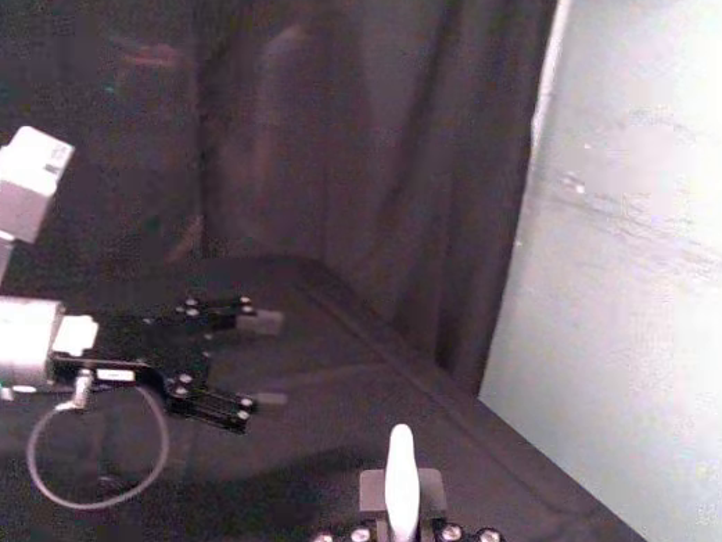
(1) Is it more than 45cm from the camera to point <672, 325>? (yes/no)
Solution: yes
(2) I need to know if point <635, 167> is closer than 35cm to the camera. (yes/no)
Solution: no
(3) Estimate the camera's range to point <191, 49>. Report lengths in cm. Leave out the unit.
Solution: 72.5
